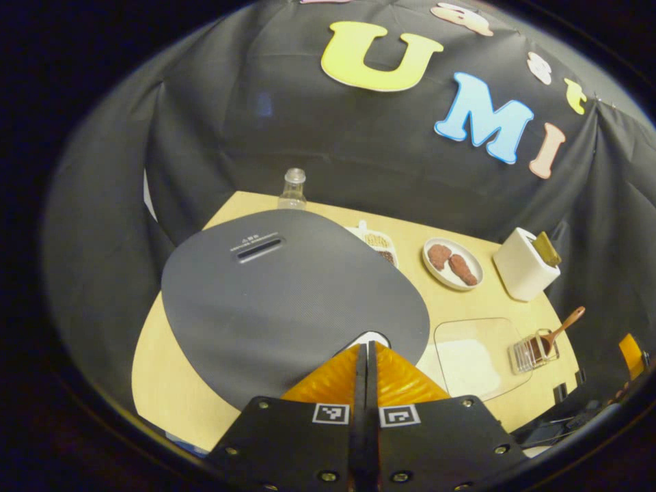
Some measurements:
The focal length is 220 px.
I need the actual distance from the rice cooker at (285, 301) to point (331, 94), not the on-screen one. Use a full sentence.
The straight-line distance between the rice cooker at (285, 301) and point (331, 94) is 65.1 cm.
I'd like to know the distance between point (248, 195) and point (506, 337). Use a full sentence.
A string stretched from point (248, 195) to point (506, 337) would measure 99.5 cm.
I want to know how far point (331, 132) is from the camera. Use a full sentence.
The z-distance from the camera to point (331, 132) is 60.0 cm.
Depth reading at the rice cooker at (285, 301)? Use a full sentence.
The distance from the camera to the rice cooker at (285, 301) is 18.9 cm.
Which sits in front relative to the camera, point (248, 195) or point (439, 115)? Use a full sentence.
Checking point (248, 195) against point (439, 115), the one with less depth is point (439, 115).
